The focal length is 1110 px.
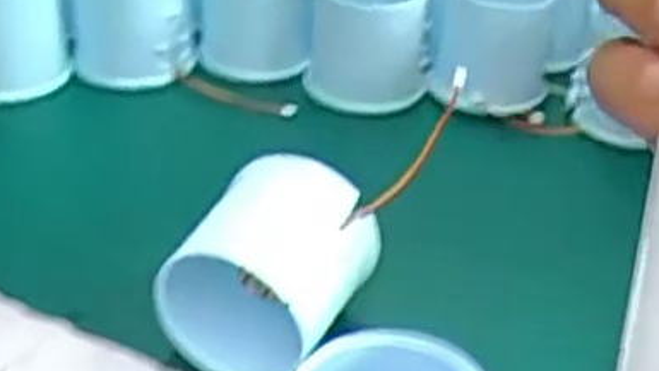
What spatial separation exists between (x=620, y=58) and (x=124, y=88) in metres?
0.349

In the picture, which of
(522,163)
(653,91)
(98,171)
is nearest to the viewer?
(653,91)

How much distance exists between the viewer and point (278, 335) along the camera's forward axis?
1.085 feet

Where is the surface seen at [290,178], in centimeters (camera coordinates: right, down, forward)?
(-1.3, -0.2, 36.1)

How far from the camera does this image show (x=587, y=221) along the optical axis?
1.722 ft

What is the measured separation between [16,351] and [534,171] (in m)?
0.251

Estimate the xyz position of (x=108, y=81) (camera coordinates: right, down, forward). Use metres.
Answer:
(-0.100, -0.047, 0.514)

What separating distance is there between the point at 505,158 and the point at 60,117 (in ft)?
0.694

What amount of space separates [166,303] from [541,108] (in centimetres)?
22.4

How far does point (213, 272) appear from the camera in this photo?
0.328 metres

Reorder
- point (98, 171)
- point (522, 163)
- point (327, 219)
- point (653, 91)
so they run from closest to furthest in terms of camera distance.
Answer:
point (653, 91) → point (327, 219) → point (522, 163) → point (98, 171)

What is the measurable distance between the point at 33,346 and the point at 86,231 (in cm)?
23.4

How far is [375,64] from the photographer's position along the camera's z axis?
509 millimetres

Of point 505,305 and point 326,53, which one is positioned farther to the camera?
point 505,305

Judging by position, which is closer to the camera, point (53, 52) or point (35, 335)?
point (35, 335)

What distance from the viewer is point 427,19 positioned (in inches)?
19.75

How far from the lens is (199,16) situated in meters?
0.519

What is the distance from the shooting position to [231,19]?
1.679 feet

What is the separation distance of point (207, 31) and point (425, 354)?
272 mm

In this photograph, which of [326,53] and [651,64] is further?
[326,53]

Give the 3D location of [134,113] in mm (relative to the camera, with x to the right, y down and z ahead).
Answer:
(-90, -33, 524)

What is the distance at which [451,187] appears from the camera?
0.515 m

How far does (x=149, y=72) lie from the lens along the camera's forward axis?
0.509 meters
